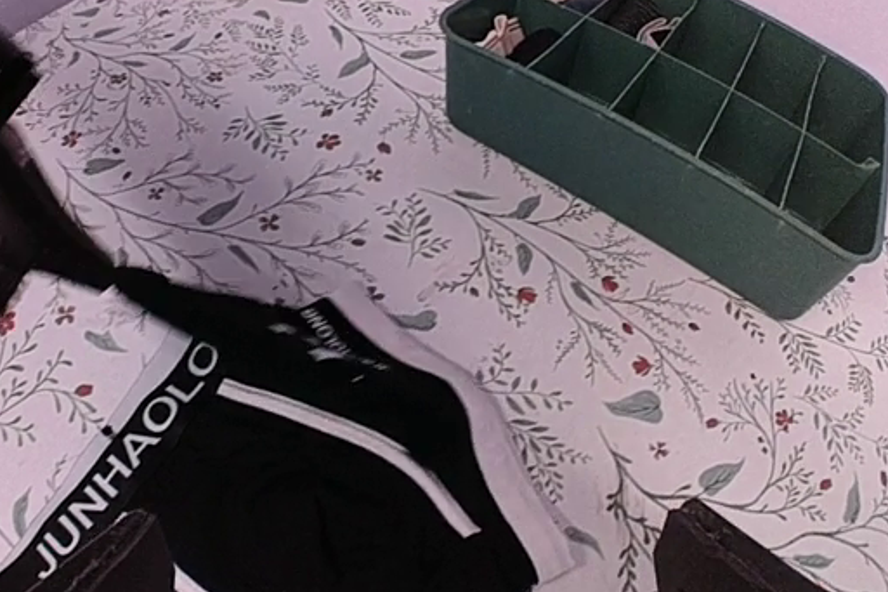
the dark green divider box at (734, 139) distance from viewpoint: 373 mm
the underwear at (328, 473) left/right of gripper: left
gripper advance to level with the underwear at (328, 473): 129 mm
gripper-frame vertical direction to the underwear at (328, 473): down
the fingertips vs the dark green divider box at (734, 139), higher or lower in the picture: lower
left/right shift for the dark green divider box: right: 233 mm
